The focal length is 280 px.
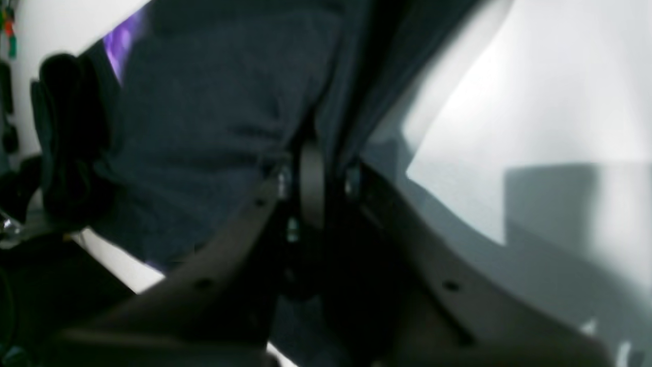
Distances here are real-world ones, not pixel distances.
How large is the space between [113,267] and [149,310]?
1.271ft

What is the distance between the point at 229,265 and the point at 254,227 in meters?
0.014

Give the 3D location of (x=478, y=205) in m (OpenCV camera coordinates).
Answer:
(0.053, 0.008, 0.098)

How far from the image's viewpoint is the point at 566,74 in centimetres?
7.8

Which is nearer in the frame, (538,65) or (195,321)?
(195,321)

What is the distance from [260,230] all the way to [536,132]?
3.37 inches

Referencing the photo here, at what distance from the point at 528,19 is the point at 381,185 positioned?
6.3 centimetres

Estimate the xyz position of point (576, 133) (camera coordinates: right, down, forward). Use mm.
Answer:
(71, -14, 79)

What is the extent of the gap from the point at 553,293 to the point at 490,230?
0.027 metres

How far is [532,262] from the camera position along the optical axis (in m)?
0.092

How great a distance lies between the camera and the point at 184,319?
0.048 metres

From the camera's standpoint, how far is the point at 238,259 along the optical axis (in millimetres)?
64

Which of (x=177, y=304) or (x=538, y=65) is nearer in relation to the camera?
(x=177, y=304)

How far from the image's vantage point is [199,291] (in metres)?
0.055

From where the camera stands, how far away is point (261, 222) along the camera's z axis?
7.7cm

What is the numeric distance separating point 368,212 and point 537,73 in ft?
0.209

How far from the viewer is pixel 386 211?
3.12 inches

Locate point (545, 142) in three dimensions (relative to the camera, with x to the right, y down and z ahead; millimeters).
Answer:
(65, -12, 83)

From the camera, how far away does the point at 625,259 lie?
0.078 meters

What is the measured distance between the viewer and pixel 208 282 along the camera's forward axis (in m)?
0.058
